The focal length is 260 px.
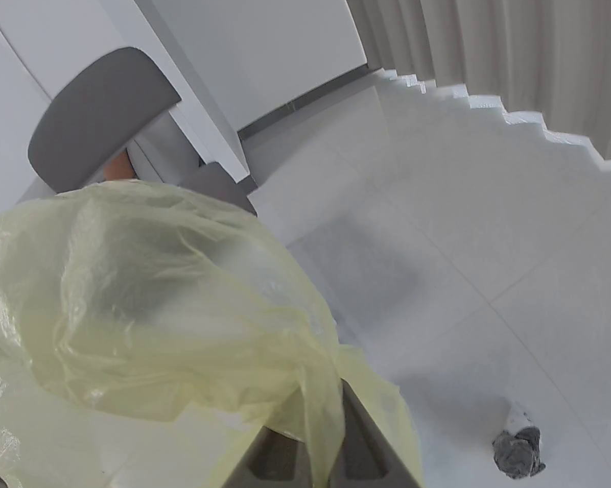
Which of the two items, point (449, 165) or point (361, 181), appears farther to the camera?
point (361, 181)

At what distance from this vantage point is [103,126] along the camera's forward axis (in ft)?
1.646

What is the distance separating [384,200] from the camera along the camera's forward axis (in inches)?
36.63

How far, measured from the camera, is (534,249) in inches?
22.77

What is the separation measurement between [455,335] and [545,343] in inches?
8.68

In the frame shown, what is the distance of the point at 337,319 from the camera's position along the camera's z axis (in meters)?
0.727

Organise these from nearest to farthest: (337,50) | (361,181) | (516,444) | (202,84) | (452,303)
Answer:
(516,444)
(452,303)
(361,181)
(202,84)
(337,50)

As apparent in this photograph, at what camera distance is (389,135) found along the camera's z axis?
118.1 centimetres

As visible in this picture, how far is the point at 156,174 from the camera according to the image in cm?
107.6

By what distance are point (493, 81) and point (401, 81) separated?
0.731m

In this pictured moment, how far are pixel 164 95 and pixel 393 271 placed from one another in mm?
759

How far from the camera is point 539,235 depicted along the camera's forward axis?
0.591 m

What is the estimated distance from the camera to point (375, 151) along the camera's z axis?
114.2 cm

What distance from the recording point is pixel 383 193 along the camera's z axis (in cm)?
95.7

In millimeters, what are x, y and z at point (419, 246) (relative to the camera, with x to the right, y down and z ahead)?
(342, 8, 754)

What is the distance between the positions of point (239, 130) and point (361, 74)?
102.8cm

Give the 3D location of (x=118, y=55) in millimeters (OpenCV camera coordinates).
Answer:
(-430, -425, 448)

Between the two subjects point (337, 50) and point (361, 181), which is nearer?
point (361, 181)

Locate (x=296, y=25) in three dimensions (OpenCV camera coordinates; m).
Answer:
(-0.071, -1.454, 1.458)

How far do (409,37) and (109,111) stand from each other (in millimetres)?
1480

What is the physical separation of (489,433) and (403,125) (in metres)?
1.258

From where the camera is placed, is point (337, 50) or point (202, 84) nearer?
point (202, 84)

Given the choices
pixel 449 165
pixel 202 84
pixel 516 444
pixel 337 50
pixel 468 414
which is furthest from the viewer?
pixel 337 50
